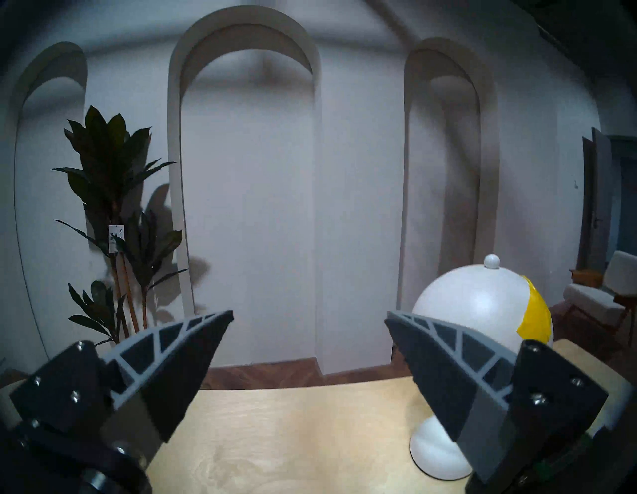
Prompt: Which object, the spot at pixel <360, 163> or the lamp at <476, 310>, has more distance to the camera?
Response: The spot at pixel <360, 163>

Prompt: What depth would a depth sensor at the camera report for the spot at pixel <89, 330>, in feet? Round it.
Response: Roughly 4 feet

Prompt: If you measured from the camera, would the spot at pixel <302, 416> or the spot at pixel <502, 195> be closer?
Response: The spot at pixel <302, 416>

Prompt: Could you check which is nearer to the camera, the spot at pixel <466, 199> or the spot at pixel <324, 224>?
Response: The spot at pixel <324, 224>

